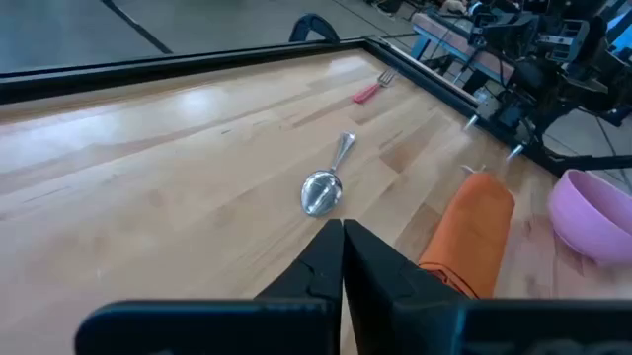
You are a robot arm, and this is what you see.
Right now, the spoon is two hundred eighteen millimetres from the gripper tips.
